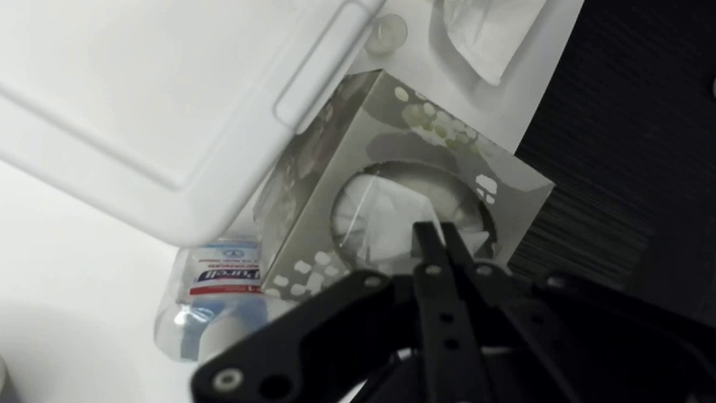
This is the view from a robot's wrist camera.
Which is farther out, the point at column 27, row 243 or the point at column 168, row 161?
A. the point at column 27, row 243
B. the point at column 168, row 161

A.

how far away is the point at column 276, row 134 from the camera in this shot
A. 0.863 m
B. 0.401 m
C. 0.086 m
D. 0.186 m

D.

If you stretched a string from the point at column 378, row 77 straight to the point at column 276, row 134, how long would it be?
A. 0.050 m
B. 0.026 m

A.

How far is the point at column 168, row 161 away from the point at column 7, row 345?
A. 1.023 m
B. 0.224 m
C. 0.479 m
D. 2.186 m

B.

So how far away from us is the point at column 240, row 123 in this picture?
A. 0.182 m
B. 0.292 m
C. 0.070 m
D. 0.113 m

A.

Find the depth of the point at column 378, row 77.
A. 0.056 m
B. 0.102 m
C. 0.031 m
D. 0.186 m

D.

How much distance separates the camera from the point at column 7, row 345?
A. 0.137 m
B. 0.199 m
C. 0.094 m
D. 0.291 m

D.

